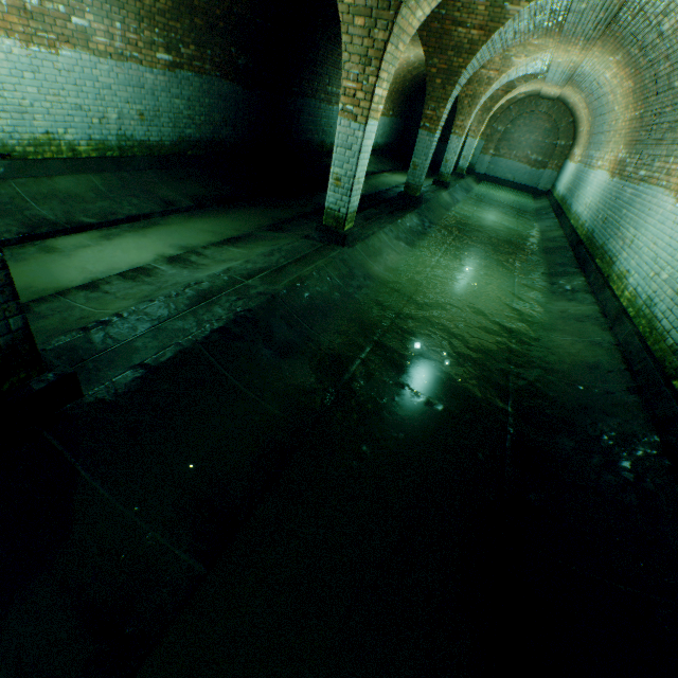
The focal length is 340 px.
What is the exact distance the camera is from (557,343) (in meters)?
5.11

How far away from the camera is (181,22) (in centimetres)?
681

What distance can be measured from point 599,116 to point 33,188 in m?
16.8

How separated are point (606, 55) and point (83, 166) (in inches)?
488

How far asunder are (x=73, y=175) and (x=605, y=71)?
13.5 m

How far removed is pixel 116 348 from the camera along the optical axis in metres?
2.81

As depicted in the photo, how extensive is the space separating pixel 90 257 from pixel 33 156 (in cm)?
258

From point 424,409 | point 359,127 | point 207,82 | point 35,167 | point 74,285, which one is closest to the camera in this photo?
point 424,409

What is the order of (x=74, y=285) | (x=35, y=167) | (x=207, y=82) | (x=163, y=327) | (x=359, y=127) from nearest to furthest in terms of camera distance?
1. (x=163, y=327)
2. (x=74, y=285)
3. (x=359, y=127)
4. (x=35, y=167)
5. (x=207, y=82)

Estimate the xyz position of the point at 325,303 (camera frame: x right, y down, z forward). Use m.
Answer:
(-0.18, -0.48, 4.57)

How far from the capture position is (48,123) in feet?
18.5

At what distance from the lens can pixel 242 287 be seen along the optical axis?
4027 mm

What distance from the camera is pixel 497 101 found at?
50.4ft

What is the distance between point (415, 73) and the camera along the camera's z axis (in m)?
17.3

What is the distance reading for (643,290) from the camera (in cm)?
509

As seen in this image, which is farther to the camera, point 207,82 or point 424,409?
point 207,82

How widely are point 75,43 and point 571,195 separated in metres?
15.5

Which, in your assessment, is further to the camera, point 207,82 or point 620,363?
point 207,82

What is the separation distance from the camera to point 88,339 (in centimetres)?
282

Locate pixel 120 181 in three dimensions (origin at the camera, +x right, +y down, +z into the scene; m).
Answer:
(-4.32, -3.10, 6.69)

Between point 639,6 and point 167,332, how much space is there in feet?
30.2

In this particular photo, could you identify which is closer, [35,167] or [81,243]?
[81,243]

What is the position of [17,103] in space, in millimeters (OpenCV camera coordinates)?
(-4950, -3629, 5219)
